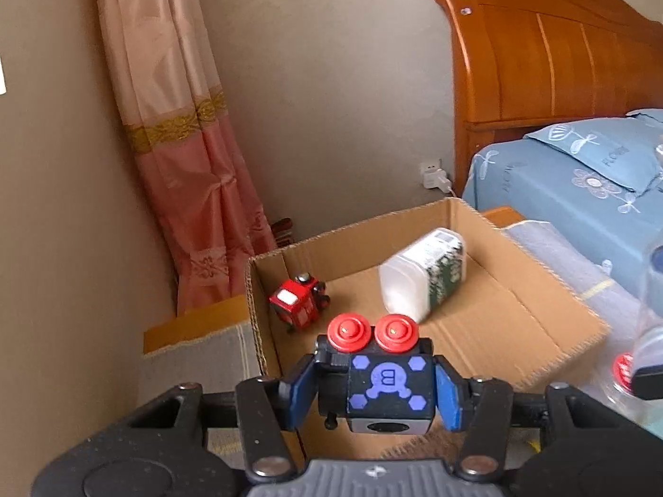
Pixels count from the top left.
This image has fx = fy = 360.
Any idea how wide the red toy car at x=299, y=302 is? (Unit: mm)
49 millimeters wide.

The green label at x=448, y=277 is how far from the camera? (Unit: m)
0.336 meters or so.

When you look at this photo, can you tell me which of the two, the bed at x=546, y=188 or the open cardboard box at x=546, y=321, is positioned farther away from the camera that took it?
The bed lies farther out.

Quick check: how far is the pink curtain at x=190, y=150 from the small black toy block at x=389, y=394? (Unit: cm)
About 66.8 centimeters.

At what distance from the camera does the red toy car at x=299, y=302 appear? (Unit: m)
Roughly 0.309 meters from the viewpoint.

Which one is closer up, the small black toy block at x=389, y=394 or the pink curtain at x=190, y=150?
The small black toy block, by the look of it.

